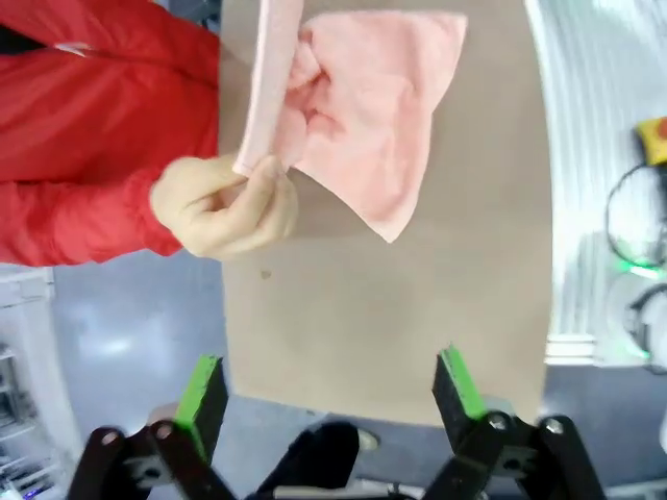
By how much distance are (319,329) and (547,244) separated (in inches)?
16.26

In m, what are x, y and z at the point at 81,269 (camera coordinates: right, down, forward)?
(-1.838, 0.096, 2.351)

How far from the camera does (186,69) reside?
61.9cm

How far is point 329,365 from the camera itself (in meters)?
0.667

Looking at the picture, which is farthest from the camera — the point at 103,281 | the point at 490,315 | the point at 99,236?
the point at 103,281

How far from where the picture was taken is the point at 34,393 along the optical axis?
102.77 inches

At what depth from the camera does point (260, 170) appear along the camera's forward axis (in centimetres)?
28.2

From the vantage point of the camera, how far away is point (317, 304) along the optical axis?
665 mm

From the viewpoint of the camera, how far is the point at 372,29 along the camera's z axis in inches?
22.75

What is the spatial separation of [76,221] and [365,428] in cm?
158.4

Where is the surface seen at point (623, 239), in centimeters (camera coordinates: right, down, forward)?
(55.8, -3.3, 57.1)

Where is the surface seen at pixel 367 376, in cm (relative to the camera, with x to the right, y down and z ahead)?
(6.2, 21.2, 64.2)

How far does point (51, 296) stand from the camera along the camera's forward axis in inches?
102.04

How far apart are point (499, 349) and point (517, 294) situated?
9.4 cm

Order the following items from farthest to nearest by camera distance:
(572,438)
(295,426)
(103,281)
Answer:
1. (103,281)
2. (295,426)
3. (572,438)

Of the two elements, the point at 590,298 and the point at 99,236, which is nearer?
the point at 99,236

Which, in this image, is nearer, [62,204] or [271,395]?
[62,204]

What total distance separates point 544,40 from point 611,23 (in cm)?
18.0

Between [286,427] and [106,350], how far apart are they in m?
1.486

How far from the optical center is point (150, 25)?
1.710ft

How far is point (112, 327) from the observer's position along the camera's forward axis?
88.97 inches

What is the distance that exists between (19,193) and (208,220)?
14.67 inches

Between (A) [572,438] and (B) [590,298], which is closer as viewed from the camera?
(A) [572,438]
